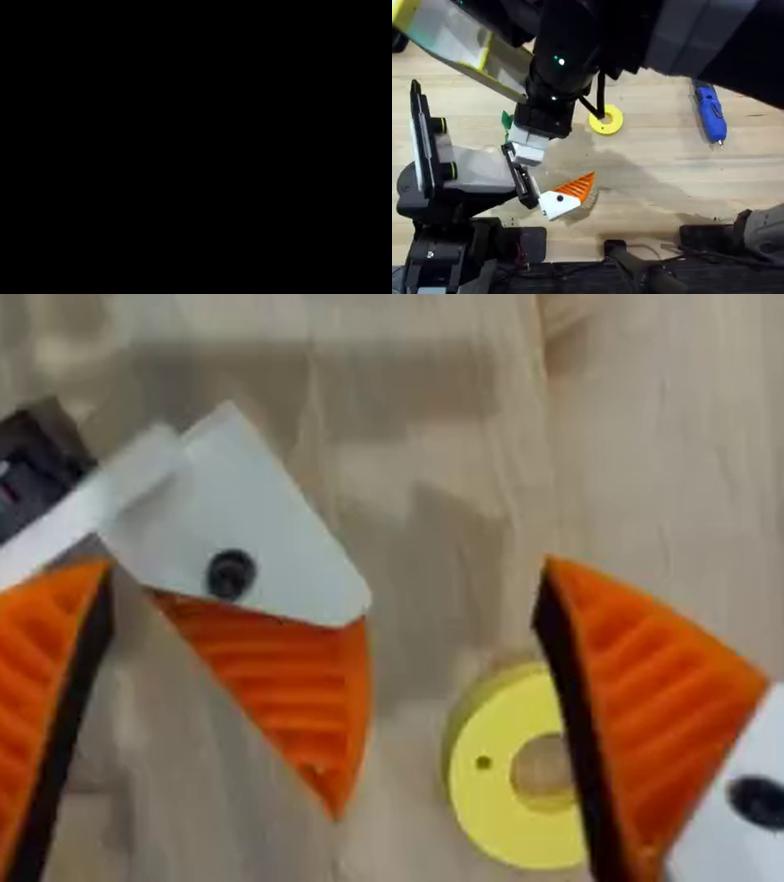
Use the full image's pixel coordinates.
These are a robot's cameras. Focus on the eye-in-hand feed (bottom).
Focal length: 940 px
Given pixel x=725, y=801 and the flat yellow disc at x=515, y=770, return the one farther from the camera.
the flat yellow disc at x=515, y=770

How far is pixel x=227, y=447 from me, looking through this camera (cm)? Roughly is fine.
19 centimeters

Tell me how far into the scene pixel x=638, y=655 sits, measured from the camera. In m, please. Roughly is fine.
0.16 meters

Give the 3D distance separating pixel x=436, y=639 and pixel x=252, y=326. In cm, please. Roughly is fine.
15 centimeters

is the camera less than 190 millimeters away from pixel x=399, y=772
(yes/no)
no

